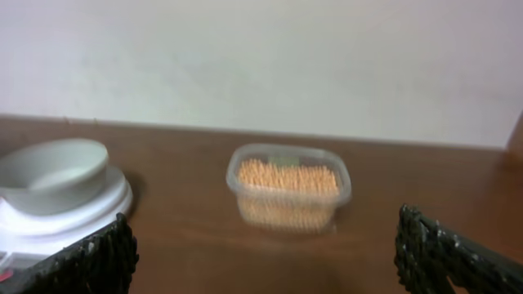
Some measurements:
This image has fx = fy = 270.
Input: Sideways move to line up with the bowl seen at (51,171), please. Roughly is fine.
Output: 11 inches left
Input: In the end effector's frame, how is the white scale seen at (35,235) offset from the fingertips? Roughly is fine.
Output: 10 inches left / 5 inches down / 6 inches forward
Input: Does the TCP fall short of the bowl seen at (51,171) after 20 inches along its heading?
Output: Nope
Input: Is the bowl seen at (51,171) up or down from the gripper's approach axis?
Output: Down
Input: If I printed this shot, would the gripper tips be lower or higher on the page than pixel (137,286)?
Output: Higher
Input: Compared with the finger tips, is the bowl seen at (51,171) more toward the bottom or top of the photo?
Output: Top
